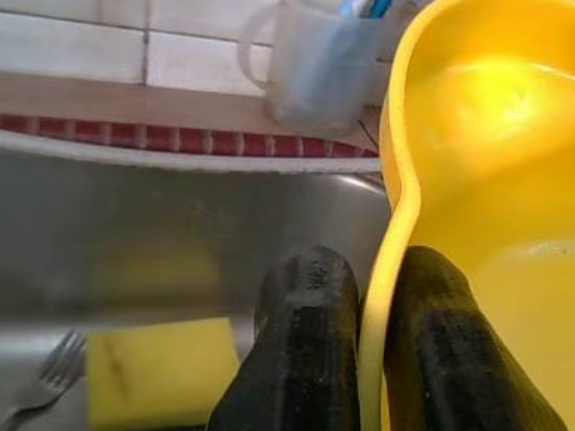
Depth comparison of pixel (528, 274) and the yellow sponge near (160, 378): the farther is the yellow sponge near (160, 378).
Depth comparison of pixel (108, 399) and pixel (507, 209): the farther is pixel (108, 399).
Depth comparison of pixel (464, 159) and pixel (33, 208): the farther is pixel (33, 208).
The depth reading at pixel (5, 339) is 38.0 cm.
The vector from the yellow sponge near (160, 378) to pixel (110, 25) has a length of 22.3 cm.
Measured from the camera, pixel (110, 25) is 38.6 cm away.
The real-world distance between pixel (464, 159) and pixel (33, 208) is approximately 28.2 cm.
